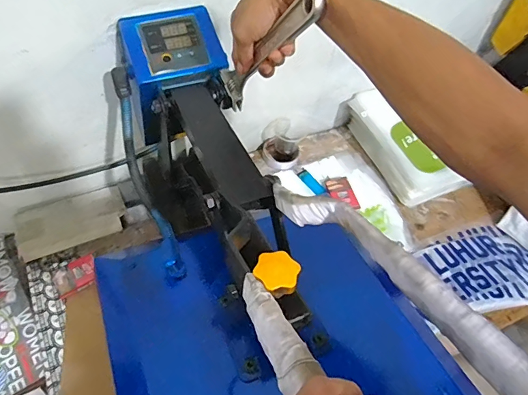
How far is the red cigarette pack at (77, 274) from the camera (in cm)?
71.6
